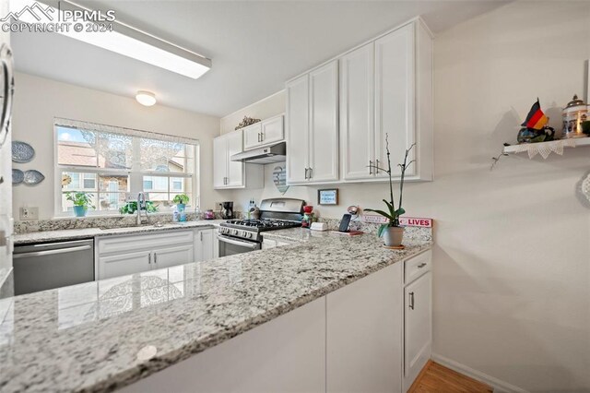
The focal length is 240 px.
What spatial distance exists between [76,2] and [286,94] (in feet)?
5.52

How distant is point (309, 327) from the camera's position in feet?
2.99

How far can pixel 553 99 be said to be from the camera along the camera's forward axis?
1.47m

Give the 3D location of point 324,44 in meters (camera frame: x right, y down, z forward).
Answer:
(0.24, -1.26, 2.02)

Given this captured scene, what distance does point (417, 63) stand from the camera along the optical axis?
172cm

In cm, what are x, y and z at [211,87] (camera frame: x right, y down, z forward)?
(-98, -128, 286)

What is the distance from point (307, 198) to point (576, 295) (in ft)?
7.07

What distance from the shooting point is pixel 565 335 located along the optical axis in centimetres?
145

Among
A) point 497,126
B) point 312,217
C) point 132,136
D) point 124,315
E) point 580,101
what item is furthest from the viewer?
point 132,136

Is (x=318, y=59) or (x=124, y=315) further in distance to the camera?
(x=318, y=59)

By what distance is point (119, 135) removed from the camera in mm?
3180

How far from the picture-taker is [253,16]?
1.71 m

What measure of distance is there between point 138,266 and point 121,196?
1114mm

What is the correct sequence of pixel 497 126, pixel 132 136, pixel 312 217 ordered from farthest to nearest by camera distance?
pixel 132 136, pixel 312 217, pixel 497 126

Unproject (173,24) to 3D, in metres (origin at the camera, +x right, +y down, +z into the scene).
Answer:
(-0.90, -1.27, 1.80)

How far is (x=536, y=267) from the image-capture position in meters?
1.53

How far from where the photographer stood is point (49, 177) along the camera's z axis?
2707 millimetres

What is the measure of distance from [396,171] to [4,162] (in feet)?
7.74

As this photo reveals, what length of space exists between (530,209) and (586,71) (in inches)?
32.7

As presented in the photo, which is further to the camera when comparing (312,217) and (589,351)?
(312,217)

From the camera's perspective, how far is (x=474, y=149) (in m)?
1.75

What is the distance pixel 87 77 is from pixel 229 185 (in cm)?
196

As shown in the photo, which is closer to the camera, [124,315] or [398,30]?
[124,315]
